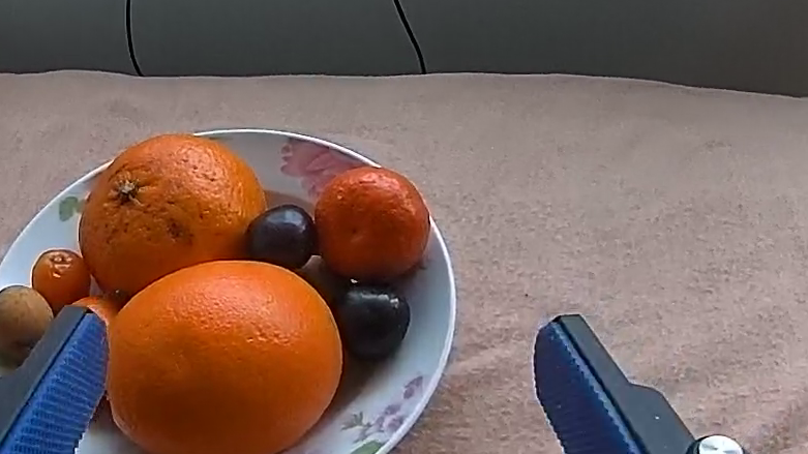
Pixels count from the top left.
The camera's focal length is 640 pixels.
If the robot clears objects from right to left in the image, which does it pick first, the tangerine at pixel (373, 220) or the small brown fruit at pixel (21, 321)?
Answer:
the tangerine
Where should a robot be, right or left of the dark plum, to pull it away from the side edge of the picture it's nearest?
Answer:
right
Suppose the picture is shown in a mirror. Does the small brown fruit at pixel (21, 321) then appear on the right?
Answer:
yes
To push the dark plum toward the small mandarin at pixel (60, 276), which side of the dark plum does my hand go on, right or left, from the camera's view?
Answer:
right
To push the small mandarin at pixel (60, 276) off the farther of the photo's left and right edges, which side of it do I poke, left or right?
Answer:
left
